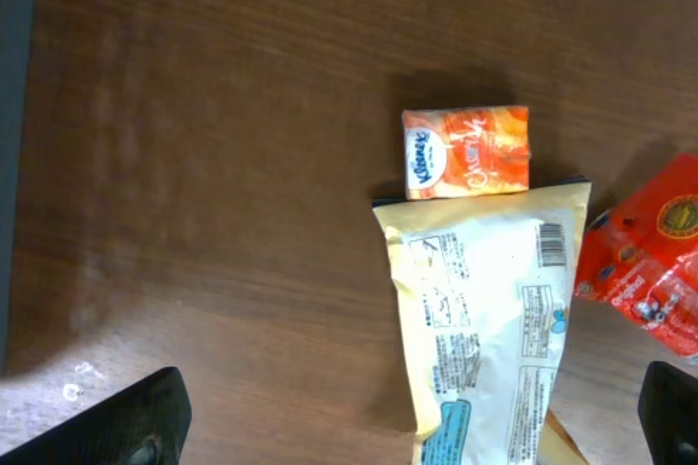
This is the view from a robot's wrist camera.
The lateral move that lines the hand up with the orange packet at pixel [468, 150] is 1.2 in to the right.
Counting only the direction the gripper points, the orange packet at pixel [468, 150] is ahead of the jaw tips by 7.7 in.
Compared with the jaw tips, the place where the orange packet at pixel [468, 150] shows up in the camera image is higher.
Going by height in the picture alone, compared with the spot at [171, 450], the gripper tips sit higher.
